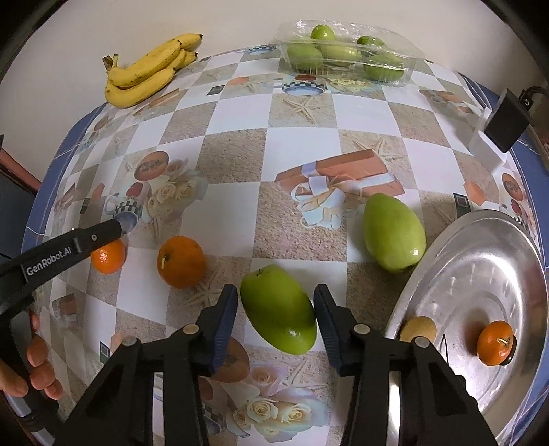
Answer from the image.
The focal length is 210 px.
Checking: how far is the point at (x=353, y=190) from my camera right now?
=> 151 mm
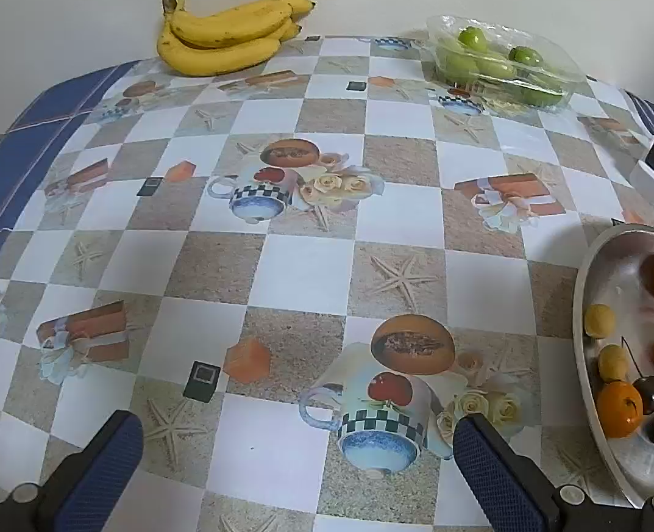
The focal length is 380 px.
Checking: how far is the point at (x=553, y=30) from my camera right now?
=> 396 mm
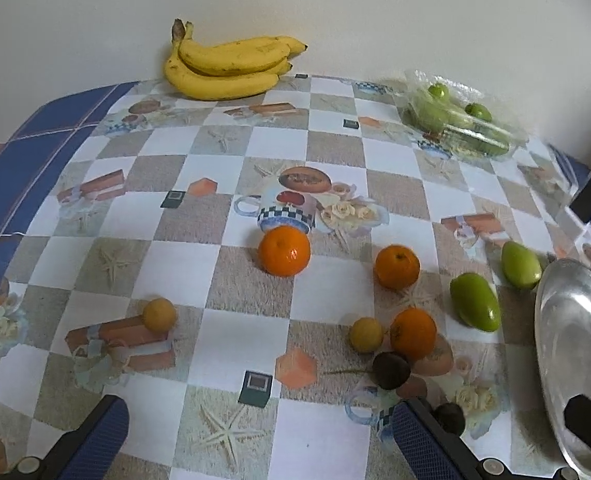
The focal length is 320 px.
Checking: how far is the point at (x=291, y=367) from my camera right now?
=> 210 mm
